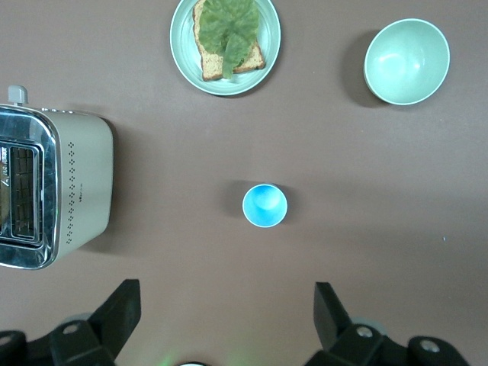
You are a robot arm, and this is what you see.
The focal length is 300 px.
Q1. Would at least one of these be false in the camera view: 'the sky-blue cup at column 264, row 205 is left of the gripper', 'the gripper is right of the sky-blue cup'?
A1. Yes

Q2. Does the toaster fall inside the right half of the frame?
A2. No

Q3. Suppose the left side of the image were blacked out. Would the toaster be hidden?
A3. Yes

